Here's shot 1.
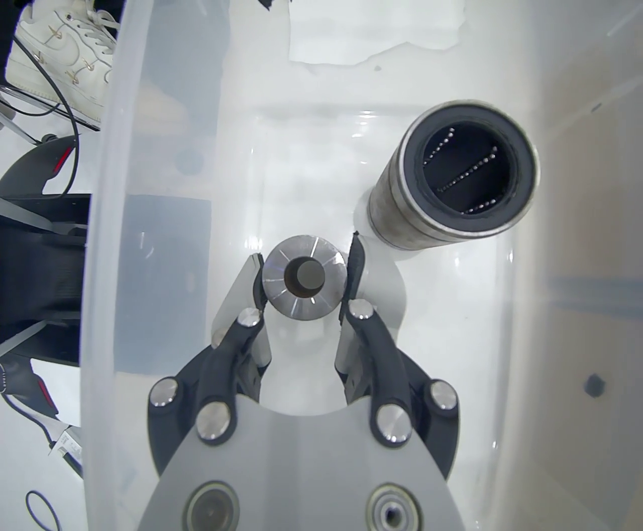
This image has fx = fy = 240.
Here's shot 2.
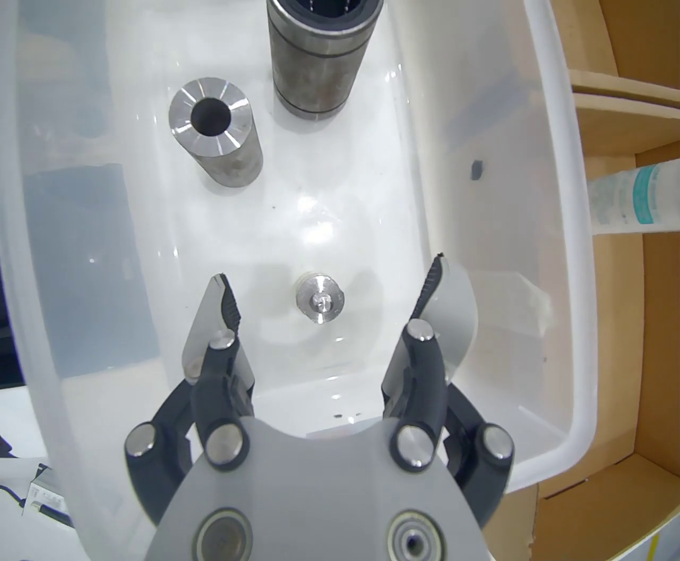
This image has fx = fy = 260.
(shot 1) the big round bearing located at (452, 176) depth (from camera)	0.11 m
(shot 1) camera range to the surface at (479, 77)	0.15 m
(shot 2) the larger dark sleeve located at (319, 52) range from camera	0.11 m
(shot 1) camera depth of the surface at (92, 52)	0.24 m
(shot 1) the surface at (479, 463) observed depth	0.14 m
